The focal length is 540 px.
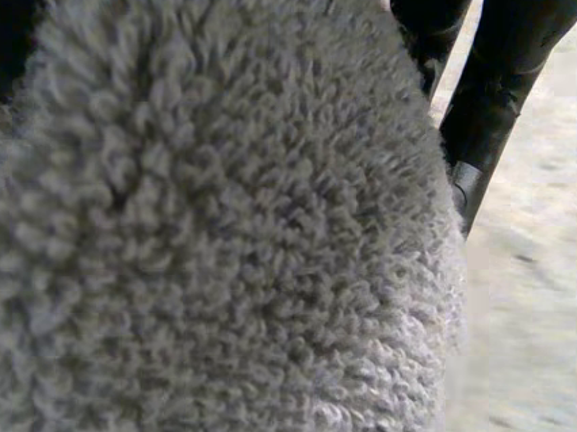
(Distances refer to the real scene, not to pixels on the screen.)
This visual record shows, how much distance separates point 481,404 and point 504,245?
5.66 inches

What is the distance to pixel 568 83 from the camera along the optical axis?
0.56 metres

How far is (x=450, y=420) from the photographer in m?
0.43

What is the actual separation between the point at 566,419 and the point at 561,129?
0.27 metres

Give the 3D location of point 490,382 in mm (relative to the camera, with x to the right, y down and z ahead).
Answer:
(168, 139, 442)

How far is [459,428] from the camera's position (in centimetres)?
42.9

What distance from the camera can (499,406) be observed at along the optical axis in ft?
1.42

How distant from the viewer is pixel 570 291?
1.536 feet

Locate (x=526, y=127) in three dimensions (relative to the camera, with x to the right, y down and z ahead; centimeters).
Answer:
(23.4, -8.6, 53.8)

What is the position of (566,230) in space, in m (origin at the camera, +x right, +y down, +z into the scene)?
(0.252, 0.014, 0.492)

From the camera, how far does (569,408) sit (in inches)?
16.89

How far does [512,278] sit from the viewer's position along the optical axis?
477 mm

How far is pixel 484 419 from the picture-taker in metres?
0.43

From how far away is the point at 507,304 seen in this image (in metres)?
0.47
